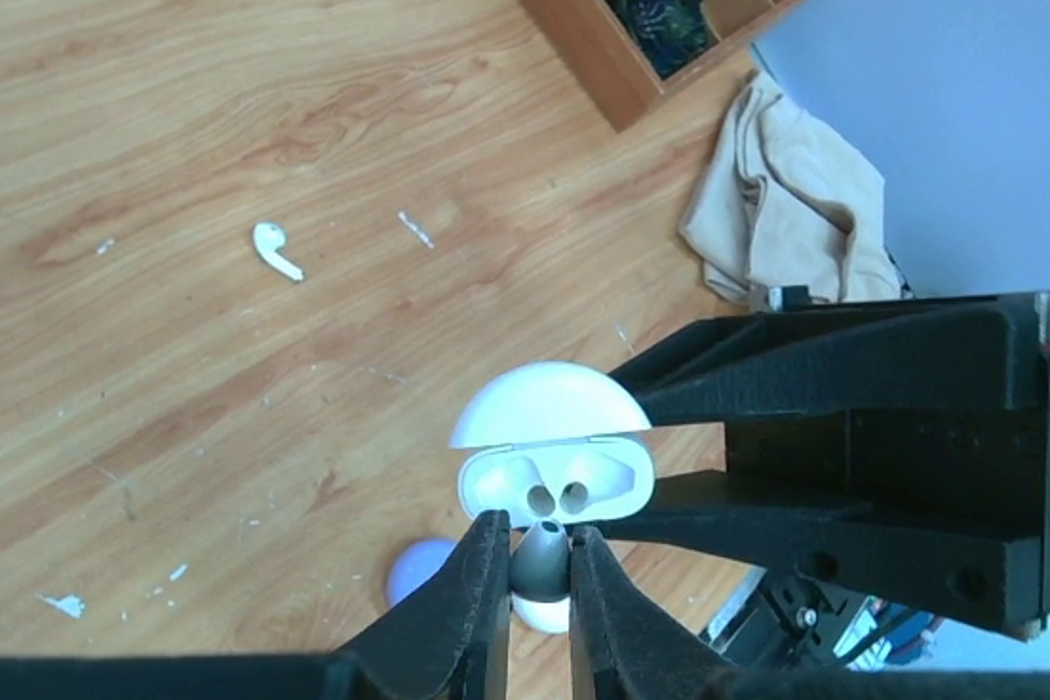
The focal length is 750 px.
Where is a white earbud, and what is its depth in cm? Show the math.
Location: (271, 240)
Opposite edges: (262, 223), (286, 277)
Size in the image = sqrt((286 - 262)^2 + (277 - 223)^2) = 59 px
Real size: about 3.0 cm
Depth = focal length * real size / size in the image = 750 * 3.0 / 59 = 38.1 cm
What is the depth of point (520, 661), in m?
0.39
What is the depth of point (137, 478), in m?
0.32
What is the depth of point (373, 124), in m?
0.42
